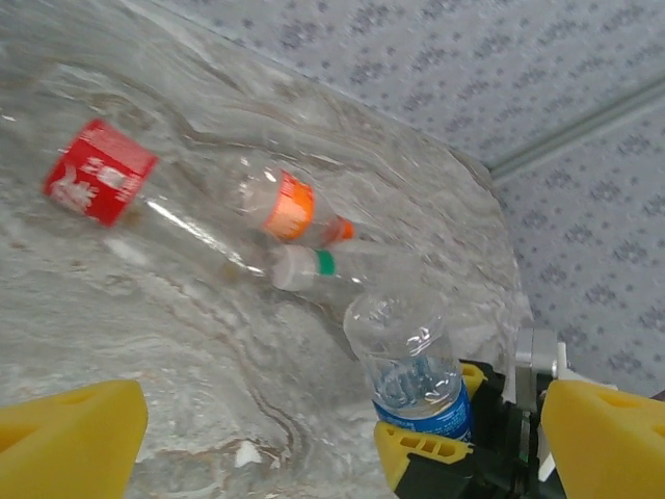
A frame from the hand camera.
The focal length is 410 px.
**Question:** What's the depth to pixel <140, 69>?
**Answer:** 0.364 meters from the camera.

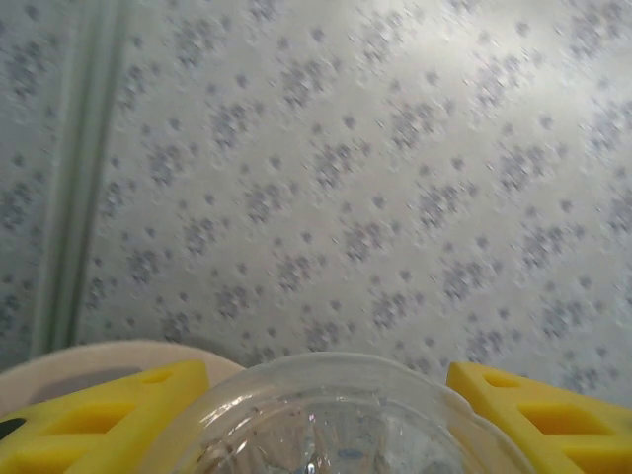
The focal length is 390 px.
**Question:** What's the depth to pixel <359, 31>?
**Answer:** 0.363 meters from the camera.

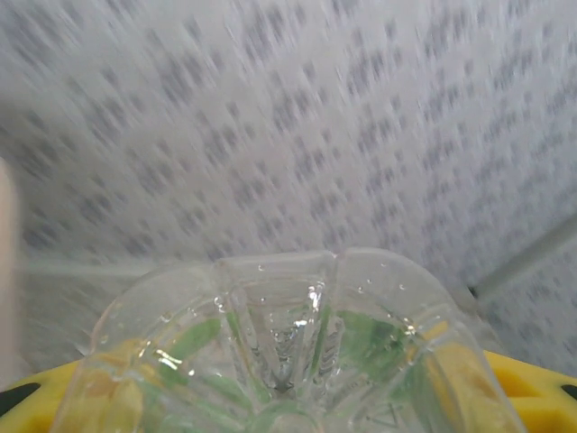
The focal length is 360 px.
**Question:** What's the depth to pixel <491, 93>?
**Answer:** 0.427 meters from the camera.

